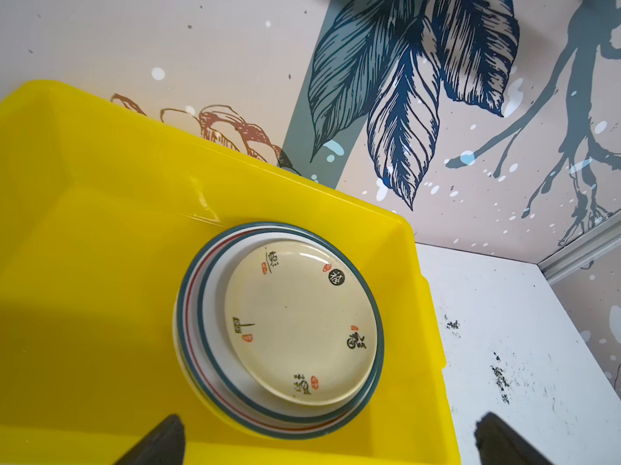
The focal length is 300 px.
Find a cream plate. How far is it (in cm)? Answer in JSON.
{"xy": [300, 315], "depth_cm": 29.7}
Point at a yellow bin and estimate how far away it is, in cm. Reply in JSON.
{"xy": [67, 201], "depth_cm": 28.8}
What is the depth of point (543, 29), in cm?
30.5
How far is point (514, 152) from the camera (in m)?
0.43
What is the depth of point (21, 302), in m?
0.23
